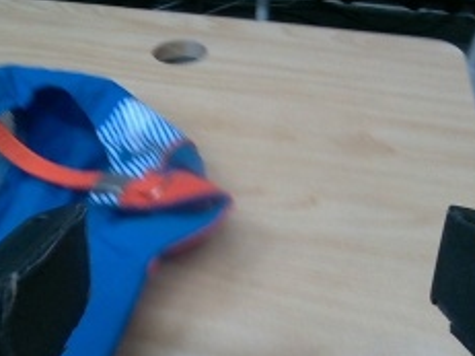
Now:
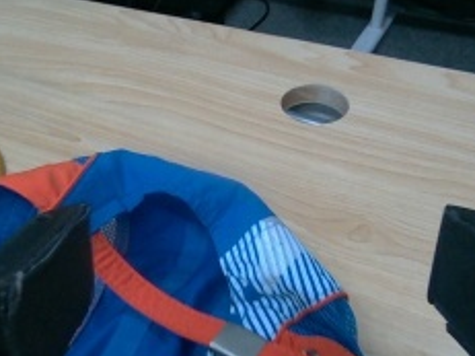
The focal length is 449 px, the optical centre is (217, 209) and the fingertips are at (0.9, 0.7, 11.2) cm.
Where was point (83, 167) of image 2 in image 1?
out of view
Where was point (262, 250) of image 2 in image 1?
[127, 117]
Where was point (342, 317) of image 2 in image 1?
[192, 158]
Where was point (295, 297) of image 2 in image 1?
[155, 148]
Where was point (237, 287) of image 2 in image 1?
[113, 151]
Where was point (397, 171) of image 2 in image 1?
[244, 88]
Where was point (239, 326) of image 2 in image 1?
[115, 175]
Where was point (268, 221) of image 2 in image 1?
[130, 99]
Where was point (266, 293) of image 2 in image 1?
[135, 151]
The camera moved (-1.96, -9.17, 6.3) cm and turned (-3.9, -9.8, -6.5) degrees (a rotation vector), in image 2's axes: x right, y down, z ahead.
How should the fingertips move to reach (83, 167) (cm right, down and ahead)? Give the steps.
Match in image 1: out of view, so can't triangulate
Depth ≈ 21.1 cm
Right of the camera = (x - centre x) · depth / focal length = (83 - 217) · 21.1 / 449 = -6.3 cm
Down from the camera = (y - centre y) · depth / focal length = (167 - 209) · 21.1 / 449 = -2.0 cm
From the fingertips = (right, down, depth) - fingertips = (-6.3, -2.0, 21.1) - (0.9, 0.7, 11.2) = (-7.2, -2.7, 9.9) cm
Between the fingers? no
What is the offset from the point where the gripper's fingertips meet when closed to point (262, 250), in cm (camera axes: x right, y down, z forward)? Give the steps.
Match in image 1: (127, 117)
Lens distortion: small
Corrected for the turn = (127, 117) rotated by (3.9, 9.8, 6.5) degrees = (217, 81)
Disparity in y = 81 - 250 = -169 px
Pixels from centre = 81 - 209 = -128 px
Depth = (focal length · move down - pixels from centre · move ahead) / disparity = (449 · (-9.17) - (-128) · 6.3) / (-169) = (-4117.33 - (-806.4)) / (-169) = -3310.93 / (-169) = 19.6 cm
Right of the camera = (x - centre x) · depth / focal length = (262 - 217) · 19.6 / 449 = 2.0 cm
Down from the camera = (y - centre y) · depth / focal length = (250 - 209) · 19.6 / 449 = 1.8 cm
From the fingertips = (right, down, depth) - fingertips = (2.0, 1.8, 19.6) - (0.9, 0.7, 11.2) = (1.1, 1.1, 8.4) cm
Between the fingers? no
